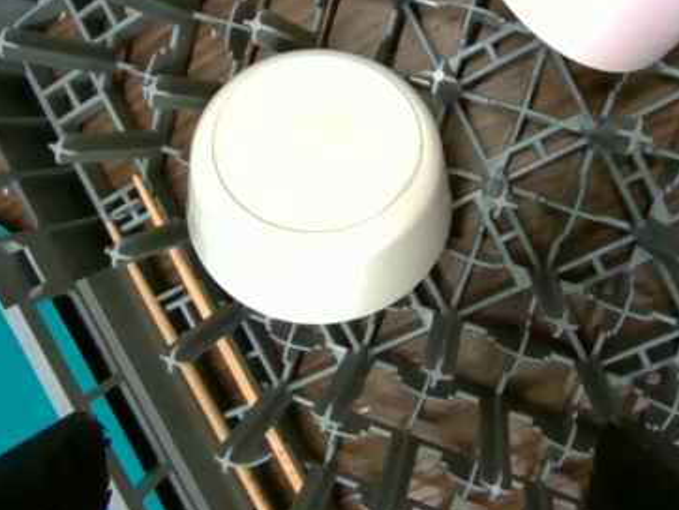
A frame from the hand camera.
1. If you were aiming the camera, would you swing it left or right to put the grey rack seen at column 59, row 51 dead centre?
left
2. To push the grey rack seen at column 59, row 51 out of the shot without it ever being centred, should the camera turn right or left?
right
